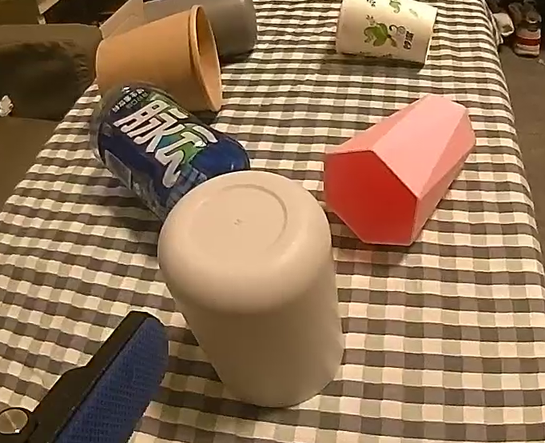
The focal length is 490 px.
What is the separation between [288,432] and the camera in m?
0.22

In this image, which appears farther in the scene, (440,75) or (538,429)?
(440,75)

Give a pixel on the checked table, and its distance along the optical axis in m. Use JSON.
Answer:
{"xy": [439, 407], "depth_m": 0.215}

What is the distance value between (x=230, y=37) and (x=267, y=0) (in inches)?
5.73

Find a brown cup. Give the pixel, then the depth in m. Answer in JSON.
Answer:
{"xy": [164, 59], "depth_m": 0.343}

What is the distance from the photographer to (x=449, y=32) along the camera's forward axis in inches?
17.41

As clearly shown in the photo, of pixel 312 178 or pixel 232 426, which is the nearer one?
pixel 232 426

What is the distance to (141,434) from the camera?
0.23m

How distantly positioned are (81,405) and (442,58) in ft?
1.38

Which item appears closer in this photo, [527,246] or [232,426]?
[232,426]

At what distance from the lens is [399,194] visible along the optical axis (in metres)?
0.25

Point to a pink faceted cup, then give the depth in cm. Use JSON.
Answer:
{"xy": [403, 167], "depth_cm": 24.6}

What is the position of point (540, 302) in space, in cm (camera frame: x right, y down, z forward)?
(14.5, 4.8, 24.1)

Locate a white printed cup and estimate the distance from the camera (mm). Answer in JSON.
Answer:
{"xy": [387, 23], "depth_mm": 377}

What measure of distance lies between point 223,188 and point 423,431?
5.61 inches

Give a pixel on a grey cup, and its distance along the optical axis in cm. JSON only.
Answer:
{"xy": [228, 19], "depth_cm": 41.5}

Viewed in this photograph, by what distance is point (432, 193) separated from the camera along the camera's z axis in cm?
25.7

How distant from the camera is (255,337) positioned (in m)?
0.18

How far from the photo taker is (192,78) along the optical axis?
347mm

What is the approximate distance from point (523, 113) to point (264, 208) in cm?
113.8

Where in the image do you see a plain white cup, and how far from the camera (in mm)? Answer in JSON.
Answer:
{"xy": [256, 287], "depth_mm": 167}

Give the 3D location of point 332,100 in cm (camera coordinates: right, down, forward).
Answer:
(4.7, -9.7, 38.7)

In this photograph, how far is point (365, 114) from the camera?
1.211 ft
